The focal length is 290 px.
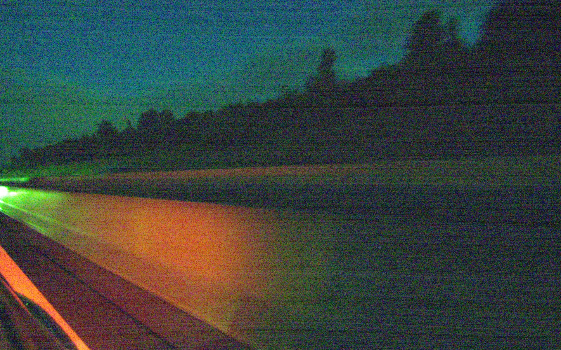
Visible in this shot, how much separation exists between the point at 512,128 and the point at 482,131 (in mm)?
1847

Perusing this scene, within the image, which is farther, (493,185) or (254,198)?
(254,198)

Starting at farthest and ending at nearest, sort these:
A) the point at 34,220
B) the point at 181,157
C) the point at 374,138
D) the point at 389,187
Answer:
the point at 181,157 → the point at 374,138 → the point at 34,220 → the point at 389,187

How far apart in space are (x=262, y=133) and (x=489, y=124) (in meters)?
27.6

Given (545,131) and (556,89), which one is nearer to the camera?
(545,131)

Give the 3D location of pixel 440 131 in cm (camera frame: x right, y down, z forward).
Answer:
(1455, -370, 2578)

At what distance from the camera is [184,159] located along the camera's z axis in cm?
5288

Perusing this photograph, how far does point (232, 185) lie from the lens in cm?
565

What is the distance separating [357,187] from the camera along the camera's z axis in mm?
3949

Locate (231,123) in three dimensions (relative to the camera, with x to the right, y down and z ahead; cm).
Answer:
(-773, -848, 5039)

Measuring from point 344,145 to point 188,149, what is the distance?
36.0m

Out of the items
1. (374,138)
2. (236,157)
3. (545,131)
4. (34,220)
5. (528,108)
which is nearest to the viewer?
(34,220)

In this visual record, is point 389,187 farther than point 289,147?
No

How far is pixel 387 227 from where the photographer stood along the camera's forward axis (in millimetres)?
2035

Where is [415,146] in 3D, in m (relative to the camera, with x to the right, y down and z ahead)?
(12.19, -2.33, 25.43)

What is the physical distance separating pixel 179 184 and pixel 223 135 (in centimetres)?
4330

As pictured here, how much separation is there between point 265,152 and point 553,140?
27.5 meters

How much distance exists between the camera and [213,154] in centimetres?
4792

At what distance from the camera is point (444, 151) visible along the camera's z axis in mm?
22852

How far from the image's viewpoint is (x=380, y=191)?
373cm

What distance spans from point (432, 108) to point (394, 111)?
397 centimetres

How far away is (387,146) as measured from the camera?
90.2ft

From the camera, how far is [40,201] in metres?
9.17
